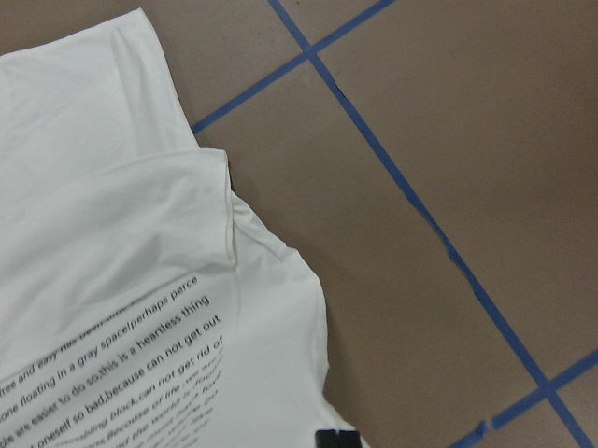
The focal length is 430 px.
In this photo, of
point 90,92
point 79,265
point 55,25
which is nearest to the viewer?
point 79,265

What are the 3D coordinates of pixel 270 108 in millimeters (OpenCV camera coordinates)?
(-31, -119, 449)

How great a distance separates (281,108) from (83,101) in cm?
22.1

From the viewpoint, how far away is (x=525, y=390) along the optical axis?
1.171 feet

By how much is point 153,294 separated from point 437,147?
0.979 feet

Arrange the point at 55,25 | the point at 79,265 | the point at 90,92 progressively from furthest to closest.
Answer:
the point at 55,25 → the point at 90,92 → the point at 79,265

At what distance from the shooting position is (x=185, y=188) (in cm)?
42.3

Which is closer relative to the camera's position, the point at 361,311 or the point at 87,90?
the point at 361,311

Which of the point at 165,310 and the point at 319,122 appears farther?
the point at 319,122

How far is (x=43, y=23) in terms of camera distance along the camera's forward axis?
1.678 ft

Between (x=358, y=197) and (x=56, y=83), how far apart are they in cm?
36.0

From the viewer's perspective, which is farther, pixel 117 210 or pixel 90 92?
pixel 90 92

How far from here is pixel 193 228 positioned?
40.8 cm

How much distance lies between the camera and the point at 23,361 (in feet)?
1.25

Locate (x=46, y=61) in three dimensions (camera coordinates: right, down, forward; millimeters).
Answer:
(-287, -183, 487)

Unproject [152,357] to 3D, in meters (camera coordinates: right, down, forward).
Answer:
(-0.130, 0.119, 0.381)

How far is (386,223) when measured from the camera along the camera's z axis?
0.40 meters

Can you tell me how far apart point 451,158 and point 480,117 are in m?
0.05

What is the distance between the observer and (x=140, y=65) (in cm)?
47.4

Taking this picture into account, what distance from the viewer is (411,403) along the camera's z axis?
367mm

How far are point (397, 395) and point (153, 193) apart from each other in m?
0.29

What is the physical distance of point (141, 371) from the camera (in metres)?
0.38

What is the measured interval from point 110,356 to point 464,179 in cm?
35.7
